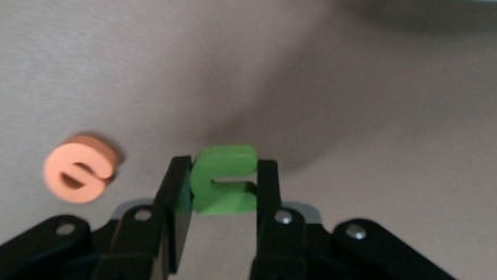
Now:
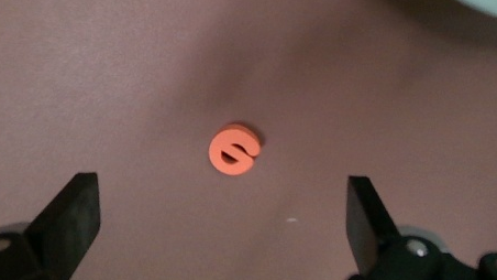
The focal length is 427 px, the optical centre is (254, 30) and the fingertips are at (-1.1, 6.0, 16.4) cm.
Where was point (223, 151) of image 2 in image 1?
[63, 172]
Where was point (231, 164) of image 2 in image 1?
[75, 189]
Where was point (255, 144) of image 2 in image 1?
[106, 163]
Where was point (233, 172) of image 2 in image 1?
[78, 199]
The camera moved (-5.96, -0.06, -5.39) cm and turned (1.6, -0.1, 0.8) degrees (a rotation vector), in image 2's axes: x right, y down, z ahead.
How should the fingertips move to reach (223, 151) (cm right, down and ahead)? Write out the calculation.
Match in image 1: (63, 172)
Lens distortion: small
Without the rotation = (63, 172) rotated by (-1.6, 0.1, -0.8) degrees = (64, 188)
Parallax in x = 64 - 223 = -159 px
Pixels from centre = 64 - 254 = -190 px
Depth = (focal length × move right - pixels from centre × move ahead) / parallax = (427 × (-5.96) - (-190) × (-5.39)) / (-159) = (-2544.92 - 1024.1) / (-159) = -3569.02 / (-159) = 22.4 cm
Right of the camera = (x - centre x) × depth / focal length = (223 - 254) × 22.4 / 427 = -1.6 cm
Down from the camera = (y - centre y) × depth / focal length = (151 - 30) × 22.4 / 427 = 6.3 cm
From the fingertips = (right, down, depth) - fingertips = (-1.6, 6.3, 22.4) - (-1.1, 6.0, 16.4) = (-0.5, 0.3, 6.0) cm
Is that point where the fingertips would close? no
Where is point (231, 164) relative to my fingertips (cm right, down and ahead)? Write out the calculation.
Match in image 1: (75, 189)
Lens distortion: small
Without the rotation = (75, 189) rotated by (-1.6, 0.1, -0.8) degrees = (76, 205)
Parallax in x = 76 - 231 = -155 px
Pixels from centre = 76 - 254 = -178 px
Depth = (focal length × move right - pixels from centre × move ahead) / parallax = (427 × (-5.96) - (-178) × (-5.39)) / (-155) = (-2544.92 - 959.42) / (-155) = -3504.34 / (-155) = 22.6 cm
Right of the camera = (x - centre x) × depth / focal length = (231 - 254) × 22.6 / 427 = -1.2 cm
Down from the camera = (y - centre y) × depth / focal length = (164 - 30) × 22.6 / 427 = 7.1 cm
From the fingertips = (right, down, depth) - fingertips = (-1.2, 7.1, 22.6) - (-1.1, 6.0, 16.4) = (-0.1, 1.1, 6.2) cm
Is that point where the fingertips would close? no
